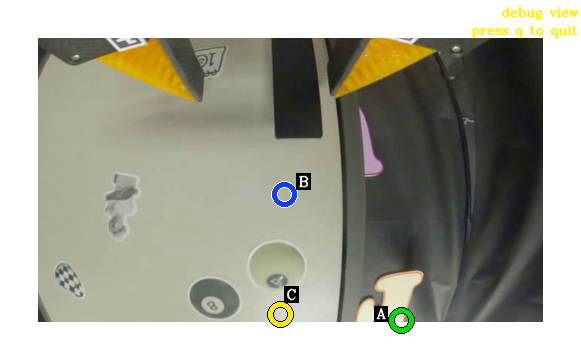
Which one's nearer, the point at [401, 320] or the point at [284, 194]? the point at [284, 194]
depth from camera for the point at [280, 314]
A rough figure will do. around 15 centimetres
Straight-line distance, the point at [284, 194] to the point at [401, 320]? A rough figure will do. around 58 centimetres
